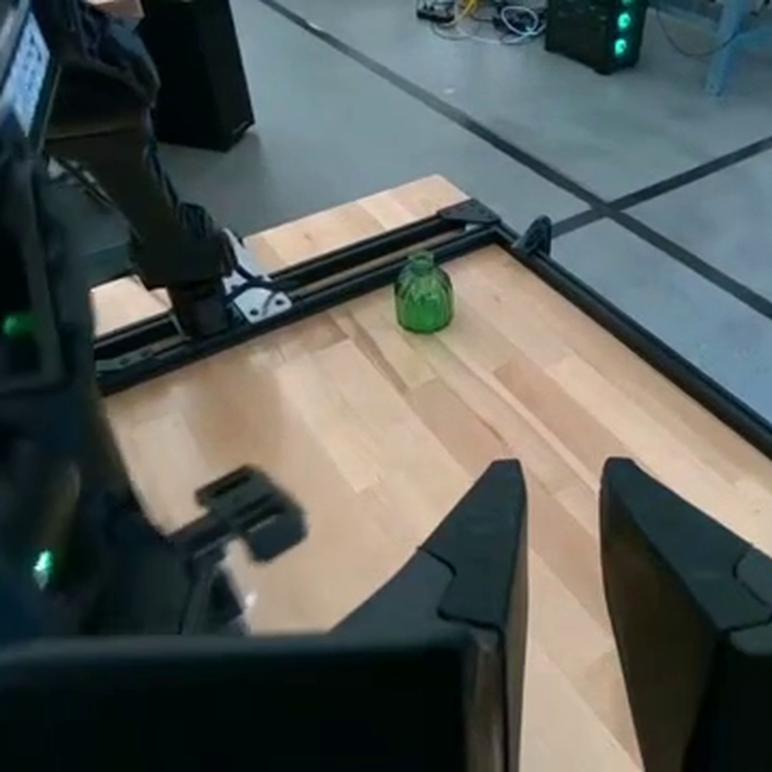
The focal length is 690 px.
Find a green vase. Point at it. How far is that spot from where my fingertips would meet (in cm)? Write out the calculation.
Where the fingertips would meet: at (556, 499), depth ≈ 10.9 cm
Green vase: at (421, 281), depth ≈ 74.5 cm
Ahead = object depth - fingertip depth = 74.5 - 10.9 = 63.6 cm
Right of the fingertips ≈ -8.3 cm
Down from the fingertips ≈ -12.5 cm
Distance = sqrt(ahead^2 + right^2 + down^2) = sqrt(63.6^2 + (-8.3)^2 + (-12.5)^2) = 65.3 cm
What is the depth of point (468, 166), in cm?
286.7
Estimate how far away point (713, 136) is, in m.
3.097
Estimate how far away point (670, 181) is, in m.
2.802
